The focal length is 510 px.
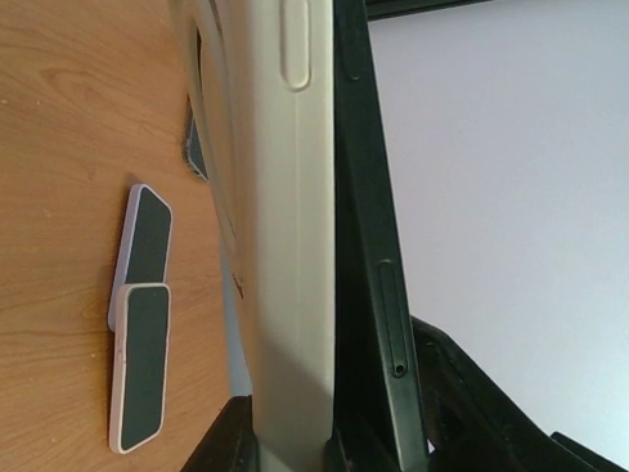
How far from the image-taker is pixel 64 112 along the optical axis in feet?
1.327

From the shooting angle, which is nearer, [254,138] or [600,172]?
[254,138]

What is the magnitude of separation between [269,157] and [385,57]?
0.741 metres

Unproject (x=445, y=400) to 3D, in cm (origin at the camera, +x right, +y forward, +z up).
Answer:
(3.2, 12.6, -4.1)

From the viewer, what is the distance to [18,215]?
1.135 ft

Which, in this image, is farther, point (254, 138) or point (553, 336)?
point (553, 336)

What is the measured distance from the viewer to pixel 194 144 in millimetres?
660

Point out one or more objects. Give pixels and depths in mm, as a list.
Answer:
- cream phone case [272, 190]: 71 mm
- dark phone [367, 256]: 77 mm

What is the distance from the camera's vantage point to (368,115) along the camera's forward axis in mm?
76

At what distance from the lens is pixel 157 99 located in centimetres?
56.9

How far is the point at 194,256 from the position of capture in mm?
638

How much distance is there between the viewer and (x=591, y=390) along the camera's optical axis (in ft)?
2.244

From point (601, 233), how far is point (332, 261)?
28.58 inches

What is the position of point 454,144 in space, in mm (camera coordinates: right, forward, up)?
(199, 733, 130)

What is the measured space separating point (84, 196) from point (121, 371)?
0.156 meters

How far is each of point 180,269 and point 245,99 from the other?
1.796 ft

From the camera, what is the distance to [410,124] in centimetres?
74.6

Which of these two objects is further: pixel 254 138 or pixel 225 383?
pixel 225 383
